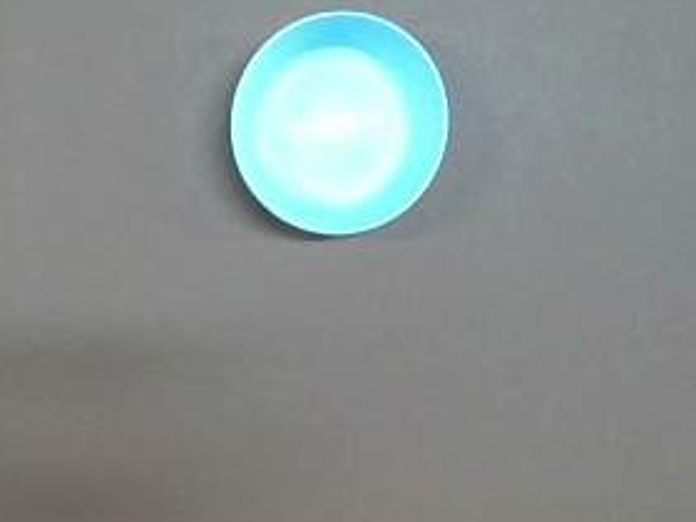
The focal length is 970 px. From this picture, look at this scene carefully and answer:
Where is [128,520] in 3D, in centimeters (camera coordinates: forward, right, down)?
(59.2, -14.0, 16.6)

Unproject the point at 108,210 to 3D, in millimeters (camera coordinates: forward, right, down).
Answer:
(579, -145, -31)

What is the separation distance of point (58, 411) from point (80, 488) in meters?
0.052

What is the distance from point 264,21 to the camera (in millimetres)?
584

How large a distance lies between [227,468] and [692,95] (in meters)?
0.353

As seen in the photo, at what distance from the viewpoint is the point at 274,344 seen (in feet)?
1.956

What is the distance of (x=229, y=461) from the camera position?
0.597 meters

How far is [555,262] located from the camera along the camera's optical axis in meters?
0.613

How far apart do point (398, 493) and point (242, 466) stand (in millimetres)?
101

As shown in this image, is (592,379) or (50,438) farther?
(592,379)

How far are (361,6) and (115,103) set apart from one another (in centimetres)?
15.4

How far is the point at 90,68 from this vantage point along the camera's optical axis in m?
0.572

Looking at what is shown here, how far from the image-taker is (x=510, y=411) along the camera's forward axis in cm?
61.6

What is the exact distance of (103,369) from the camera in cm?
58.4

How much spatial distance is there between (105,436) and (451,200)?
257 millimetres

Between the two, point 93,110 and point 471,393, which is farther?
point 471,393

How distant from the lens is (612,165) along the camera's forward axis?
0.613 meters

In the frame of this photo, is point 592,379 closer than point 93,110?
No

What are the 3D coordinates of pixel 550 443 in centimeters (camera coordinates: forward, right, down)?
(62.0, 12.6, 11.6)

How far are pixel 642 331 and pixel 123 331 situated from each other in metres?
0.318

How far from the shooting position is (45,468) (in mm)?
583
